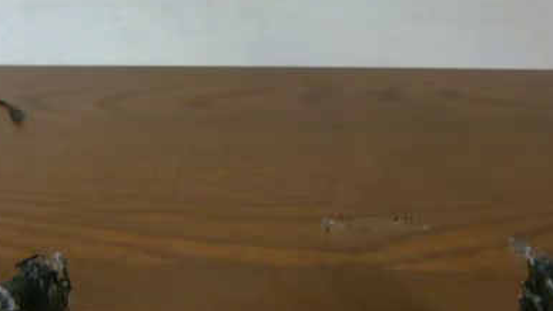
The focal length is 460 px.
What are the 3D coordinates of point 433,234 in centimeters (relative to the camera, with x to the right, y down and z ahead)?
(11.9, 5.9, 34.9)

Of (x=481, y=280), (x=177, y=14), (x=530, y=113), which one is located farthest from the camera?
(x=177, y=14)

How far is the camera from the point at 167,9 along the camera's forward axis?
58.1cm

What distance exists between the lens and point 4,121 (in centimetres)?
50.4

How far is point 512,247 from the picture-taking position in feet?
1.10

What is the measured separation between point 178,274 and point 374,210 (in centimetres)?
15.8

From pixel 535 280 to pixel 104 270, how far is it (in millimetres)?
298

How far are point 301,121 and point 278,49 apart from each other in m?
0.15

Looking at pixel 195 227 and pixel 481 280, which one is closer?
pixel 481 280

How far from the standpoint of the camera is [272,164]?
0.43 meters

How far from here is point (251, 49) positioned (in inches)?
23.72

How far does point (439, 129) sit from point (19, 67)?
0.55m

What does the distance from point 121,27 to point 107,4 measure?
0.107 feet

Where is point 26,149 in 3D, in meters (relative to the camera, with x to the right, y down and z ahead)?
(-0.247, -0.007, 0.457)

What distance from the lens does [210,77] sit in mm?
590

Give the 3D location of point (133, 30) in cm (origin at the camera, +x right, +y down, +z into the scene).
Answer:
(-18.7, -16.3, 59.9)

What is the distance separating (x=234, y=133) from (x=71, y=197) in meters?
0.16

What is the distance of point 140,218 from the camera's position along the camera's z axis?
37.0 cm

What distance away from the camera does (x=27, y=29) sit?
23.91 inches

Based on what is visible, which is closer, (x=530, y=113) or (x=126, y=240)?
(x=126, y=240)

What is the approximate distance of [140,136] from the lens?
47.4 cm

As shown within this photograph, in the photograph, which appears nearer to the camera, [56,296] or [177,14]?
[56,296]

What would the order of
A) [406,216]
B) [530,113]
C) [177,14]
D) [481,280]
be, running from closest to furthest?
[481,280] < [406,216] < [530,113] < [177,14]
